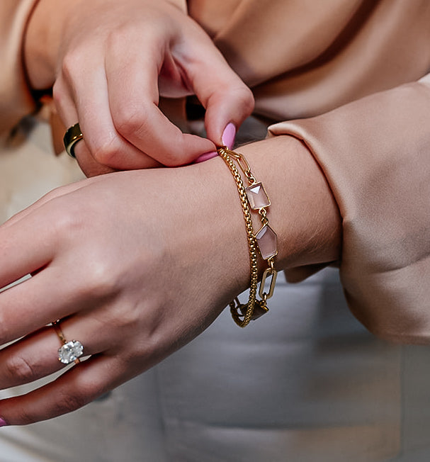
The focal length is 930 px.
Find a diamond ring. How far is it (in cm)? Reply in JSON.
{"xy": [67, 347], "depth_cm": 34.6}
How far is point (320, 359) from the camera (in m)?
0.481
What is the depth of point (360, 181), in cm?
39.3
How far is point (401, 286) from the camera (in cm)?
40.5
